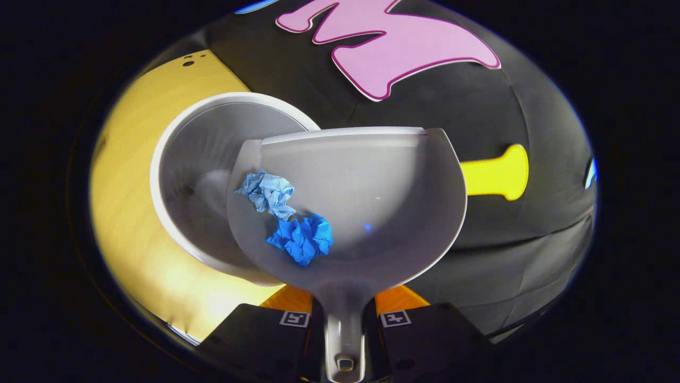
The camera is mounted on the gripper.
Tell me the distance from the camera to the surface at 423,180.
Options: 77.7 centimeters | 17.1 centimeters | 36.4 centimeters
17.1 centimeters
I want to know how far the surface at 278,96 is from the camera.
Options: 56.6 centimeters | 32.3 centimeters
32.3 centimeters
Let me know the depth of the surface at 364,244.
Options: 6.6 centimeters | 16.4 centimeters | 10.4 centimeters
16.4 centimeters
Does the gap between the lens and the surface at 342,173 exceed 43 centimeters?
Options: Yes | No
No
